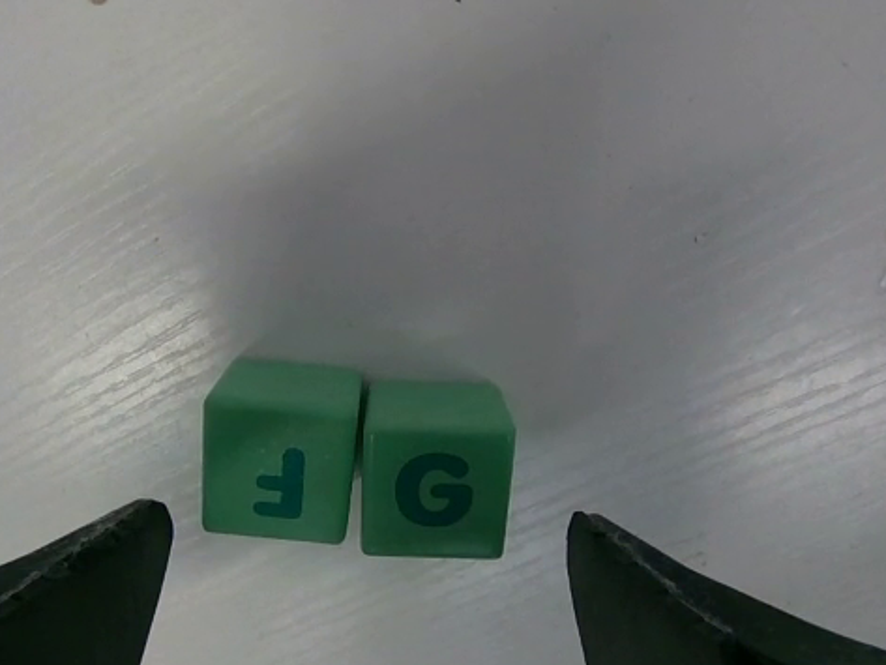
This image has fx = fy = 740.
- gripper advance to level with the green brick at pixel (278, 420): 0.9 centimetres.
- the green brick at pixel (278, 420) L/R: Left.
